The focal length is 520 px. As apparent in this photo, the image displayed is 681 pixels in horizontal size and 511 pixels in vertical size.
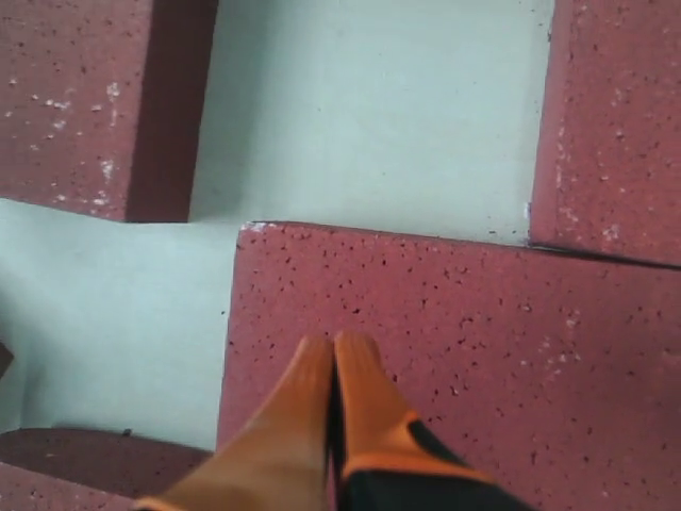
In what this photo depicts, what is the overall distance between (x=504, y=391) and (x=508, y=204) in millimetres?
82

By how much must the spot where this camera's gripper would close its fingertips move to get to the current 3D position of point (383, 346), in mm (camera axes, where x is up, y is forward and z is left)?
(-10, 74, -17)

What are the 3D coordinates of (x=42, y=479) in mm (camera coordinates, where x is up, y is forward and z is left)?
(-107, 230, 129)

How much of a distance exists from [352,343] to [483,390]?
0.311ft

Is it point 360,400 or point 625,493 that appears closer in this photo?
point 360,400

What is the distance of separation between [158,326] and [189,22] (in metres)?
0.147

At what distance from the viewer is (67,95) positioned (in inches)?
8.96

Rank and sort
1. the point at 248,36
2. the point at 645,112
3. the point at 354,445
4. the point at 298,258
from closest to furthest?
the point at 354,445 < the point at 645,112 < the point at 298,258 < the point at 248,36

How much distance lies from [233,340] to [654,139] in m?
0.165

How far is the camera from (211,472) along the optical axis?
0.216 feet

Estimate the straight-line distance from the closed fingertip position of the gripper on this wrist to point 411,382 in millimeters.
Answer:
80

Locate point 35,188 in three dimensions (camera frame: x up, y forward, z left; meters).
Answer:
(0.020, 0.232, 0.133)

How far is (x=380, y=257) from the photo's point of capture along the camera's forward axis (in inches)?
7.65

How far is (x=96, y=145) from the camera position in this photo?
22.4 centimetres

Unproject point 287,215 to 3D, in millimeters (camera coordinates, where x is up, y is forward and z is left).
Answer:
(9, 251, 24)

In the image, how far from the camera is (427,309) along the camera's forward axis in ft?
0.623

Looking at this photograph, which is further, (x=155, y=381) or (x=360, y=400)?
(x=155, y=381)

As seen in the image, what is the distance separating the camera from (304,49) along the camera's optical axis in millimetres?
245

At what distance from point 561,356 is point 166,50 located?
19.7 centimetres

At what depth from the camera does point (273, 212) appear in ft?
0.828

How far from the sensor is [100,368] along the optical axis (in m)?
0.276

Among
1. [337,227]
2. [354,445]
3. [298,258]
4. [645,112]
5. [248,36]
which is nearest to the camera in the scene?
[354,445]

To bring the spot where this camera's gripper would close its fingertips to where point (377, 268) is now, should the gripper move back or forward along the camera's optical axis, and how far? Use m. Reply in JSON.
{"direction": "forward", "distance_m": 0.074}

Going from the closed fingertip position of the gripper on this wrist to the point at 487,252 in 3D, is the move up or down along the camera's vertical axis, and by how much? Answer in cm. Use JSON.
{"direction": "up", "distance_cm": 2.5}

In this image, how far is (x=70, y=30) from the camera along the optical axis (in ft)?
0.743

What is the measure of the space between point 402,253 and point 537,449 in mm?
81

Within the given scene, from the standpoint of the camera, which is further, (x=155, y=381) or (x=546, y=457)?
(x=155, y=381)
